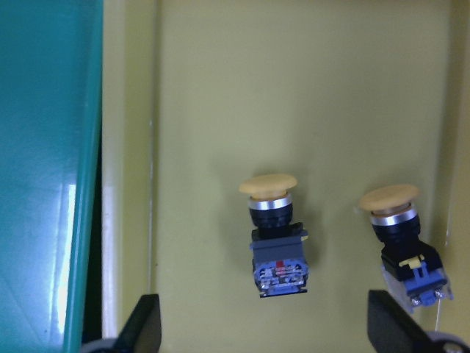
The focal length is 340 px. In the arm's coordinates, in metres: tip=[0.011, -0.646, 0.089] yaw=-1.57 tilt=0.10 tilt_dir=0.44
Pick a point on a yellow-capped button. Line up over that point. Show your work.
Yellow-capped button: at (269, 187)
Going straight down, the gripper lands at: (259, 262)
Gap right in the image ≈ 0.008 m
Gap up in the image ≈ 0.049 m
Image right, in the arm's axes = (cos(yaw), sin(yaw)) = (cos(-1.57), sin(-1.57)) = (0.001, -1.000)
Image up, in the arm's axes = (-sin(yaw), cos(yaw)) = (1.000, 0.001)
Move = gap right × image right + gap up × image up = 0.008 × (0.001, -1.000) + 0.049 × (1.000, 0.001) = (0.049, -0.008) m
Goal = tip + move = (0.011, -0.646) + (0.049, -0.008) = (0.060, -0.654) m
Distance to move = √(0.049² + (-0.008)²) = 0.050 m
Already lined up (within 0.02 m)? 0.050 ≥ 0.02, so no
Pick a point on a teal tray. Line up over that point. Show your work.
Teal tray: at (49, 37)
Going straight down, the gripper lands at: (259, 262)
Gap right in the image ≈ -0.146 m
Gap up in the image ≈ 0.160 m
Image right, in the arm's axes = (cos(yaw), sin(yaw)) = (cos(-1.57), sin(-1.57)) = (0.001, -1.000)
Image up, in the arm's axes = (-sin(yaw), cos(yaw)) = (1.000, 0.001)
Move = gap right × image right + gap up × image up = -0.146 × (0.001, -1.000) + 0.160 × (1.000, 0.001) = (0.160, 0.146) m
Goal = tip + move = (0.011, -0.646) + (0.160, 0.146) = (0.171, -0.500) m
Distance to move = √(0.160² + 0.146²) = 0.217 m
Already lined up (within 0.02 m)? 0.217 ≥ 0.02, so no
